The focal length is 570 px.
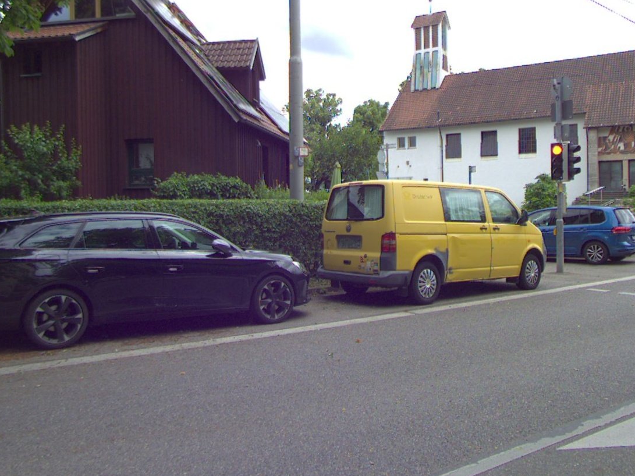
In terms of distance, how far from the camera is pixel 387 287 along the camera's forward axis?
10.8 metres

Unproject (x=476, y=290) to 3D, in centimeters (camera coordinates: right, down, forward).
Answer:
(284, 90, 1035)

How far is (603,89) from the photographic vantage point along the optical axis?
46920 mm

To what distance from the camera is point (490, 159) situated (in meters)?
51.1

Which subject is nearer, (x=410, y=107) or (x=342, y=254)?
(x=342, y=254)

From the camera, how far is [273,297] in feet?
24.9

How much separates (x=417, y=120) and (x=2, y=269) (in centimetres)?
5062

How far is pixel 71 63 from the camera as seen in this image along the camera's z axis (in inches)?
593

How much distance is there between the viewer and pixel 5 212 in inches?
261

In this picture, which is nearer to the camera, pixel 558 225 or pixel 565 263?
pixel 558 225

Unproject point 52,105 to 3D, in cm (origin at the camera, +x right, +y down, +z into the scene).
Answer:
(-714, -345, 1515)

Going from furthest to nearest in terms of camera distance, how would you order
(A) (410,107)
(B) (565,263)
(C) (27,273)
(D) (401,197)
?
(A) (410,107) → (B) (565,263) → (D) (401,197) → (C) (27,273)

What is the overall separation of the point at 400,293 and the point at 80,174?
1000 cm

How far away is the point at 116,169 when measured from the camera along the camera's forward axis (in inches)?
648

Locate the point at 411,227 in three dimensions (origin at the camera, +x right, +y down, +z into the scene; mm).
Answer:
(1480, -167, 9095)

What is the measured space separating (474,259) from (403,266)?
1.69 metres

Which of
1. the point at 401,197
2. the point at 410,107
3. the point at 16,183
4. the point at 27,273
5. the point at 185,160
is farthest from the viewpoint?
the point at 410,107

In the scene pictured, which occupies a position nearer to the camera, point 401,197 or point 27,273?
point 27,273

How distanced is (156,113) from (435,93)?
145 ft

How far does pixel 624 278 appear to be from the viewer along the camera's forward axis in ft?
39.3

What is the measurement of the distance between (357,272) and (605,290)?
4577 millimetres

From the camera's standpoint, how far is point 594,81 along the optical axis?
48.1 m

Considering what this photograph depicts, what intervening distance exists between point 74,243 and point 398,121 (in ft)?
167
